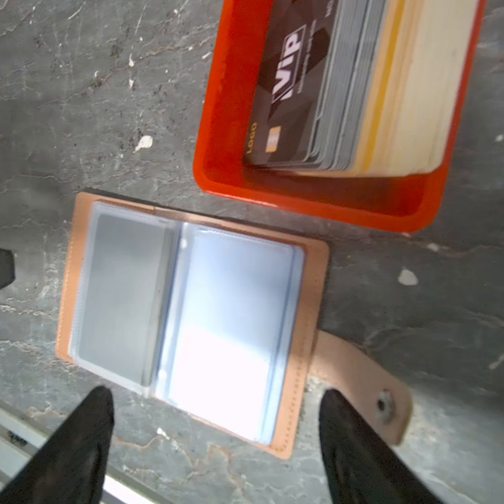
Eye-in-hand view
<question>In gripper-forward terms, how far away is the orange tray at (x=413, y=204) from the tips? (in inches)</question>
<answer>1.7 inches.</answer>
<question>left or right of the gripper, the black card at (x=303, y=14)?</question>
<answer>Right.</answer>
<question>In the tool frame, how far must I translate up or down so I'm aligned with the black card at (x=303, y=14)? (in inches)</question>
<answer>Up 4.0 inches.</answer>
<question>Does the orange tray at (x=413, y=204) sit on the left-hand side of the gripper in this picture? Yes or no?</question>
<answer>No.</answer>
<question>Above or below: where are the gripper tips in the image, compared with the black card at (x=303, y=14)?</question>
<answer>Below.</answer>
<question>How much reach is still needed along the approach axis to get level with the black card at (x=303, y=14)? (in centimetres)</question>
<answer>10.5 centimetres.</answer>
